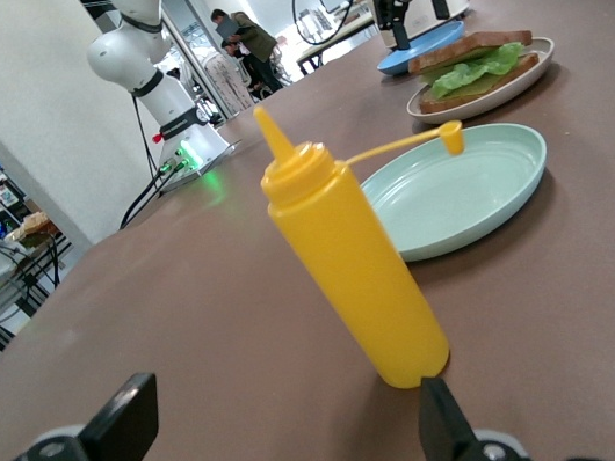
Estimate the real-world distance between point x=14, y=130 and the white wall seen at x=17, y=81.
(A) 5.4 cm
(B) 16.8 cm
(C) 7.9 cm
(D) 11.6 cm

B

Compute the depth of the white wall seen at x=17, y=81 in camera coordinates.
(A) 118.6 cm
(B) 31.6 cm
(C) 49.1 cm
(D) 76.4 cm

A

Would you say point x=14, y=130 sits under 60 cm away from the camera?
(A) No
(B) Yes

A

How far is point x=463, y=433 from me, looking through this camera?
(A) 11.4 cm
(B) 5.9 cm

A

